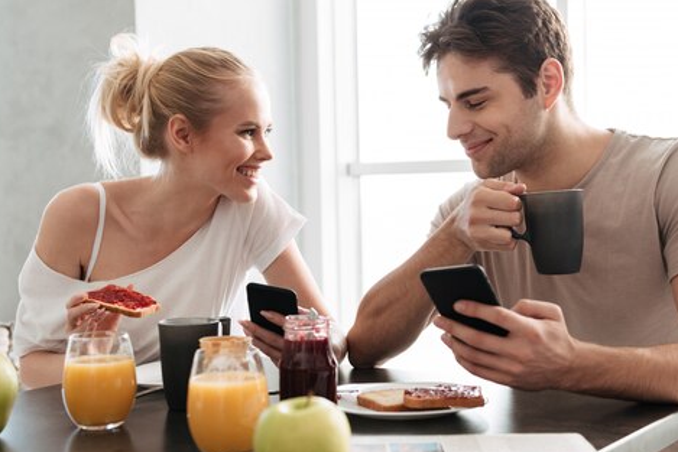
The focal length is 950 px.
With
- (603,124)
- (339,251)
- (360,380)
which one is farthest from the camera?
(339,251)

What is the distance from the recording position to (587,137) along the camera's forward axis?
1.96m

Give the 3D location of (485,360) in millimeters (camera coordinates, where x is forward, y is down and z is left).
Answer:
(1379, 195, -212)

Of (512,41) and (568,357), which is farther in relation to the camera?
(512,41)

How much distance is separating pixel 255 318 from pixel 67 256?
768mm

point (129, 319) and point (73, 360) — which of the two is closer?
point (73, 360)

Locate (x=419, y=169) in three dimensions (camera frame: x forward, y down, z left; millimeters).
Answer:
(3911, -232, -333)

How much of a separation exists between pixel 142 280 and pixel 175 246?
15 centimetres

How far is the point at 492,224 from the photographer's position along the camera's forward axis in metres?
1.67

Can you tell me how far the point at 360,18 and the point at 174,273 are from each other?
216 centimetres

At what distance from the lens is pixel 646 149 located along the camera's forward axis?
1.86m

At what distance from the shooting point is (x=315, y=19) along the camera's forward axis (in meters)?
4.03

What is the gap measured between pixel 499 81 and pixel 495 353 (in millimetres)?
797

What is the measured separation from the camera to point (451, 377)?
5.60 ft

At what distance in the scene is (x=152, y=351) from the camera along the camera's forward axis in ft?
7.16

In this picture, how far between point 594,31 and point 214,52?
1.59 meters

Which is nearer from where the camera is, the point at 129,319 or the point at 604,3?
the point at 129,319

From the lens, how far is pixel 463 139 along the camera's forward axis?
6.66ft

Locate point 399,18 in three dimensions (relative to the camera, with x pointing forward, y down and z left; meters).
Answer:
(4.04, -0.88, -0.26)

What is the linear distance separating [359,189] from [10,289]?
151 centimetres

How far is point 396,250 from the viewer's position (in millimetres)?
4087

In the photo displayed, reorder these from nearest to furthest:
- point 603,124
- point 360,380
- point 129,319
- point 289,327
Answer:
point 289,327 < point 360,380 < point 129,319 < point 603,124

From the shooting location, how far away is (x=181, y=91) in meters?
2.35
